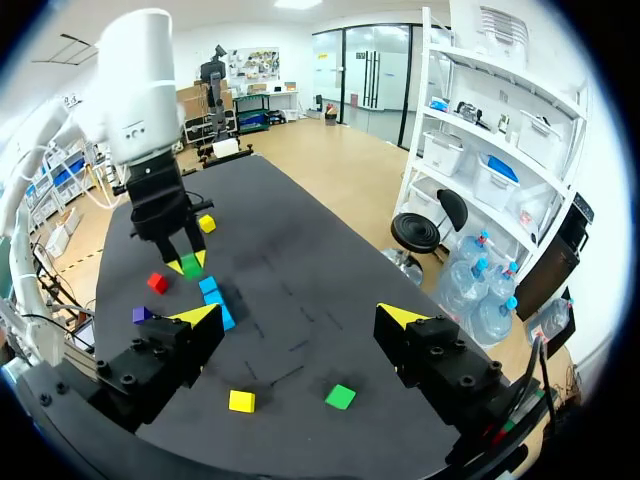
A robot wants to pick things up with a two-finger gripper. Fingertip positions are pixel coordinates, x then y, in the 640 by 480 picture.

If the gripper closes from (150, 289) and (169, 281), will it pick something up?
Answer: Yes

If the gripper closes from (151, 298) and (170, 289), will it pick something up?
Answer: No

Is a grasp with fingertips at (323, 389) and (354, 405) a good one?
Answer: Yes

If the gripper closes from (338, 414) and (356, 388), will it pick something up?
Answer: Yes

